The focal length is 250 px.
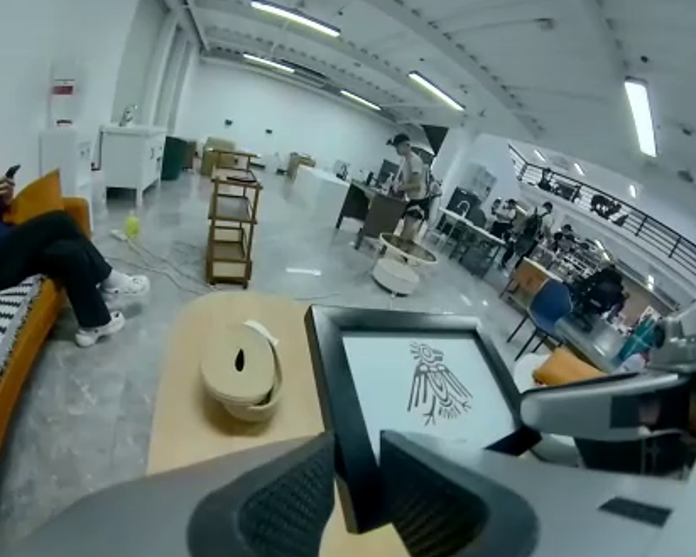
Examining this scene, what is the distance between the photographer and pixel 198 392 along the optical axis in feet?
1.579

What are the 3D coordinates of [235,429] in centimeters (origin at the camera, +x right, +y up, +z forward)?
(-23.3, -30.6, 44.3)

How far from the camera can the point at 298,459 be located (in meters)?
0.077

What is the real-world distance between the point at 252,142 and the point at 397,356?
6.389m

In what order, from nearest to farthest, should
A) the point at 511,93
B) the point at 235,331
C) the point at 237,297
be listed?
the point at 235,331 < the point at 237,297 < the point at 511,93

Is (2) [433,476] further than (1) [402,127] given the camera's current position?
No

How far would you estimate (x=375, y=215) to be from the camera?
296.9 cm

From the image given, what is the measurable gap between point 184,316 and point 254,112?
598.6 centimetres

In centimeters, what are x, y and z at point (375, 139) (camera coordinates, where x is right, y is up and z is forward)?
(65.0, 334.1, 574.7)

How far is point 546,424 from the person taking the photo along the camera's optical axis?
112 millimetres

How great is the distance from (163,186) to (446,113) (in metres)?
5.305

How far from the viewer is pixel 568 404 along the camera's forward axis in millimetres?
106

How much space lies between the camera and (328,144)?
5595mm

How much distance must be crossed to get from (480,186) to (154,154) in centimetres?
571.7

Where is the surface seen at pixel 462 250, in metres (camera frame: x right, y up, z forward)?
(2.180, 0.564, 4.656)

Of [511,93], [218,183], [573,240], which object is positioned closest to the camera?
[218,183]

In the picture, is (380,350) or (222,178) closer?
(380,350)

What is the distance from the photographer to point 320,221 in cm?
367.3

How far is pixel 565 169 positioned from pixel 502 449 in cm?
647.8

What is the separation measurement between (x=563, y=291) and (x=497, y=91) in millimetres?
2853

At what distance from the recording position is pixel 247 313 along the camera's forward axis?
77.7 cm

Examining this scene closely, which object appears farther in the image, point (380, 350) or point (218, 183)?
point (218, 183)

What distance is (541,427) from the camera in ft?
0.376
